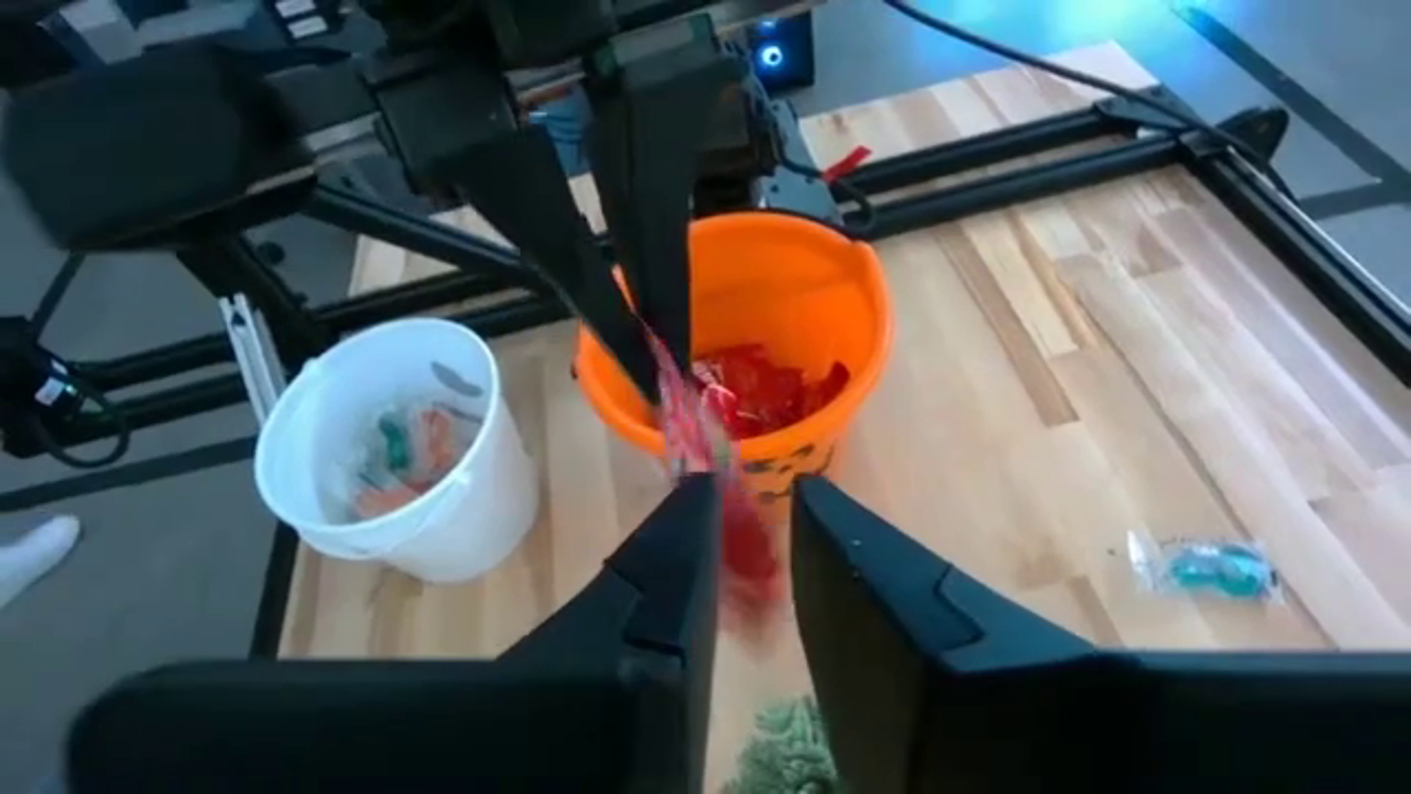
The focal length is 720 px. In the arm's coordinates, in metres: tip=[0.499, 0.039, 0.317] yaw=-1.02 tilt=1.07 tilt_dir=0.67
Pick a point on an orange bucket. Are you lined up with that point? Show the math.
Orange bucket: at (759, 387)
Where the gripper would land if it went straight down: below the picture
Error right in the picture ≈ -0.029 m
Error up in the picture ≈ 0.231 m
Picture right, in the arm's axes = (cos(yaw), sin(yaw)) = (cos(-1.02), sin(-1.02)) = (0.523, -0.852)
Picture up, in the arm's axes = (-sin(yaw), cos(yaw)) = (0.852, 0.523)
Move = error right × picture right + error up × picture up = -0.029 × (0.523, -0.852) + 0.231 × (0.852, 0.523) = (0.182, 0.146) m
Target = tip + move = (0.499, 0.039) + (0.182, 0.146) = (0.681, 0.185) m
Distance to move = √(0.182² + 0.146²) = 0.233 m
Lined up (within 0.02 m)? 0.233 ≥ 0.02, so no
